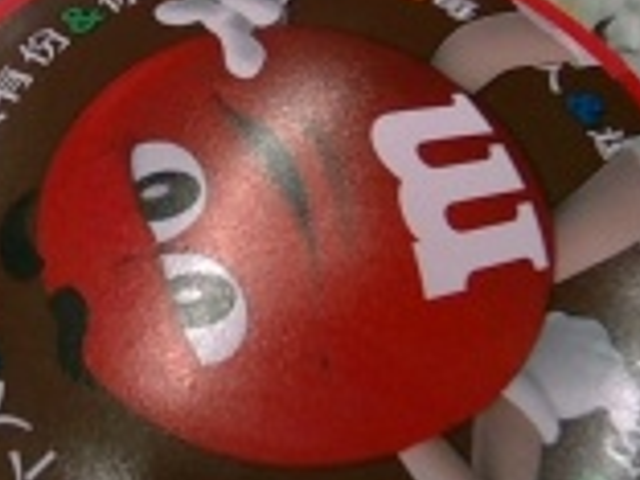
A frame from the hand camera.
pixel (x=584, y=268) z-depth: 7.9cm
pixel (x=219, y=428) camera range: 6.6cm
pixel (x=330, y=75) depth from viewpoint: 8.3cm
